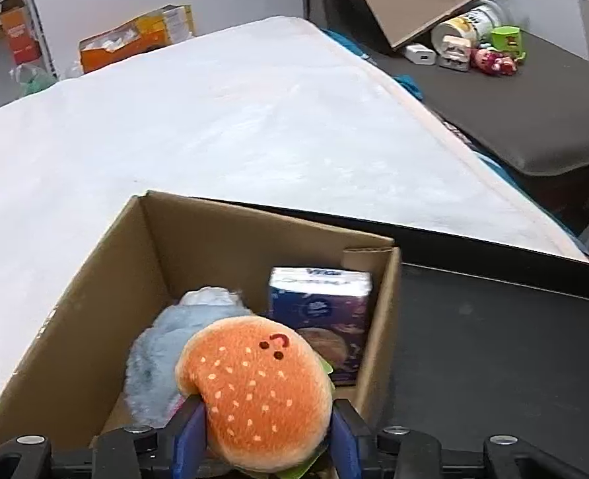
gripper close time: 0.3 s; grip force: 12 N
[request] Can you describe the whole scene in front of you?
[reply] My gripper is at a burger-shaped plush over a cardboard box that also holds a fuzzy grey-blue item and a small dark blue and white carton. Beyond the box is a surface covered in white material, with an orange package at its far side. A dark seat with several small items on it is at the upper right.
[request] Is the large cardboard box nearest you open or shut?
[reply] It is open at the top.
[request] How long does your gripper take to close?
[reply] 0.3 s
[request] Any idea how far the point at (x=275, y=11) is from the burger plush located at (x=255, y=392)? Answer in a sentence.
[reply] It comes to 68.1 inches.
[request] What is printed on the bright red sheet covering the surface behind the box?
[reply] The sheet is white, not red, and looks plain.
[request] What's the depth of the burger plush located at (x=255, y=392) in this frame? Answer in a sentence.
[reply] The burger plush located at (x=255, y=392) sits about 5.1 inches away.
